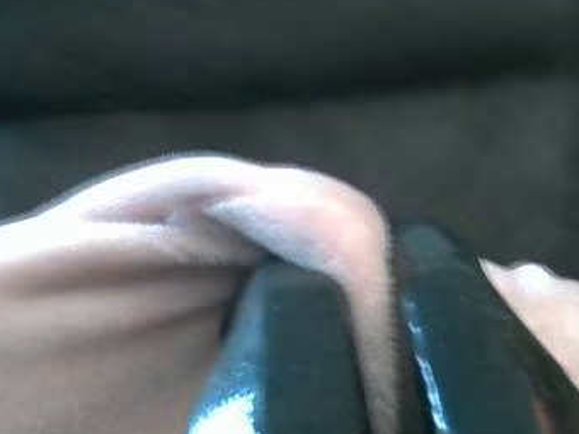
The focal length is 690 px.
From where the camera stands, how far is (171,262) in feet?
0.296

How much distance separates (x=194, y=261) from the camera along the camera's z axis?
0.293 feet

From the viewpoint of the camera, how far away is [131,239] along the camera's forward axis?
91 millimetres

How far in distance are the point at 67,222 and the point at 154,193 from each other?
1.4cm

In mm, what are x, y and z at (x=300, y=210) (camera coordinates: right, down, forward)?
(1, -1, 80)

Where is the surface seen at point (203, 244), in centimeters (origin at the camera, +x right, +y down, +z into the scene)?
(-1.1, 0.3, 8.9)

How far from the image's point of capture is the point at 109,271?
0.091 meters

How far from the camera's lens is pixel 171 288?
9.2 cm

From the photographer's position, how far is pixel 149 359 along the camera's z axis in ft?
0.300

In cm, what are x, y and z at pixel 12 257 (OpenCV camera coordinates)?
(-3.8, 0.6, 9.2)

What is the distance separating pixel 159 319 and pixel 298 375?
0.038 metres

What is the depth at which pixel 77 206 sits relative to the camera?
0.096 m

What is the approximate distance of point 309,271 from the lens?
75 millimetres

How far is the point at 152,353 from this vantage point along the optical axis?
0.092 meters

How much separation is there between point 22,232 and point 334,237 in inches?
1.86

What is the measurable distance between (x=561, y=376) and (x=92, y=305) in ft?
0.195

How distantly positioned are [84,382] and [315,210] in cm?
3.9

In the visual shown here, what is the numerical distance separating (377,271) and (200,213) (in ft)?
0.087
